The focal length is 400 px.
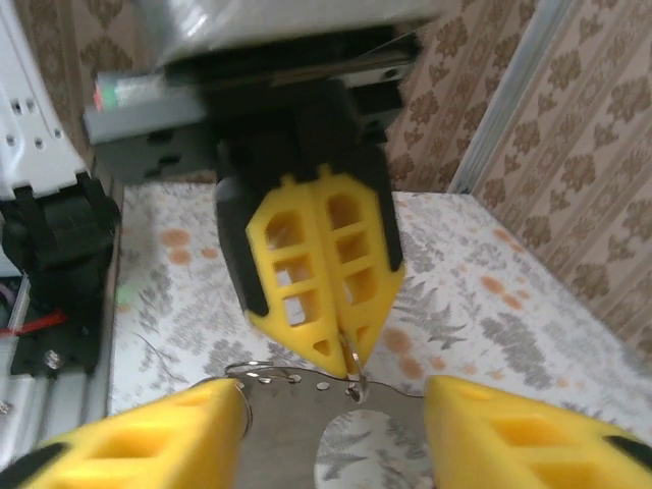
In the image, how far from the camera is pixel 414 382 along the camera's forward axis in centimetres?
46.1

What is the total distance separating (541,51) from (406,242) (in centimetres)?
47.0

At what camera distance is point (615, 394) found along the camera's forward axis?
20.59 inches

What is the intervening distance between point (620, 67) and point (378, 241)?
2.492ft

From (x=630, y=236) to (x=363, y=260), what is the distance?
707 mm

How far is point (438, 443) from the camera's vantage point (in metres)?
0.09

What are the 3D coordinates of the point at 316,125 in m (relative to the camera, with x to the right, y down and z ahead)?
(-0.004, -0.033, 0.111)

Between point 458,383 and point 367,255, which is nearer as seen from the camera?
point 458,383

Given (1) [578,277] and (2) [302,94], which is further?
(1) [578,277]

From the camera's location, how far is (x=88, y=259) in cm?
38.0

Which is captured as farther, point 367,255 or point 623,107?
point 623,107

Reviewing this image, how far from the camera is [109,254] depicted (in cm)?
42.2

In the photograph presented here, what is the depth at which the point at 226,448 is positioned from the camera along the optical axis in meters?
0.08

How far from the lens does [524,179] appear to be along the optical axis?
82.3 cm

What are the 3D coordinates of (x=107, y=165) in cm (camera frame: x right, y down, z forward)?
(-6.0, -2.1, 10.6)

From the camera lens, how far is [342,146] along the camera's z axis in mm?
113

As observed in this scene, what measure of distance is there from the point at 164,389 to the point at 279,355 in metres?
0.12
